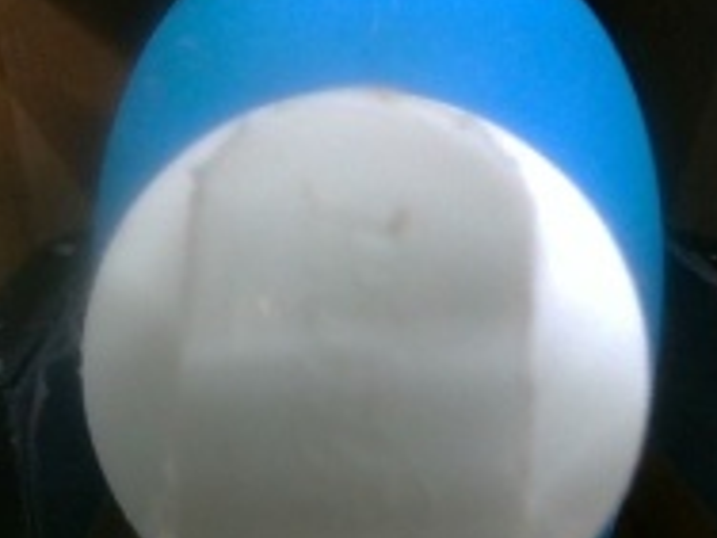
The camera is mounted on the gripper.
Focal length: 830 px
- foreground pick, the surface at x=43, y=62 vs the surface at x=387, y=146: The surface at x=387, y=146
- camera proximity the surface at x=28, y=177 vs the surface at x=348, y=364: The surface at x=348, y=364
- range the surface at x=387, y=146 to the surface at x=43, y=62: 6.8 cm
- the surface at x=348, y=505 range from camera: 6.4 cm
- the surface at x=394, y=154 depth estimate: 6.1 cm
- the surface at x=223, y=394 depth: 6.3 cm
